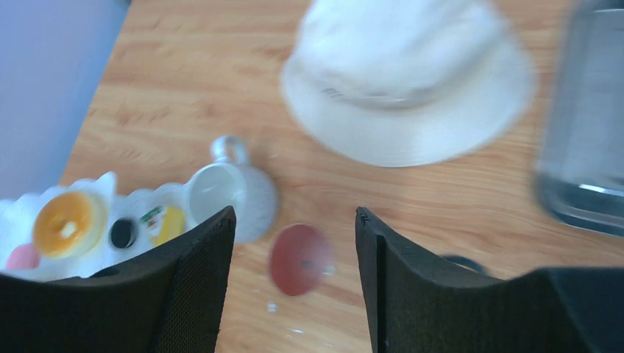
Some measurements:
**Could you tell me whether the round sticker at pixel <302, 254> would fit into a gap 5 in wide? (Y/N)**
Y

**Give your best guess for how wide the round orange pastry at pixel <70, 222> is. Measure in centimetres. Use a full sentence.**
Measured across, the round orange pastry at pixel <70, 222> comes to 7.1 cm.

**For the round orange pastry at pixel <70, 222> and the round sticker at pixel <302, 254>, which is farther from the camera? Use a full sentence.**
Of the pair the round orange pastry at pixel <70, 222> and the round sticker at pixel <302, 254>, the one farther out is the round sticker.

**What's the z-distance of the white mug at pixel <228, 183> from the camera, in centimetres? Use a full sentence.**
The range from the camera to the white mug at pixel <228, 183> is 35.8 cm.

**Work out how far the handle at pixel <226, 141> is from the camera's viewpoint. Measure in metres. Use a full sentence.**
Measured from the camera, the handle at pixel <226, 141> is 0.384 m away.

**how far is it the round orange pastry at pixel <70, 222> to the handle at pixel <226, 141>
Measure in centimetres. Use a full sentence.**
From the round orange pastry at pixel <70, 222> to the handle at pixel <226, 141> it is 17.7 cm.

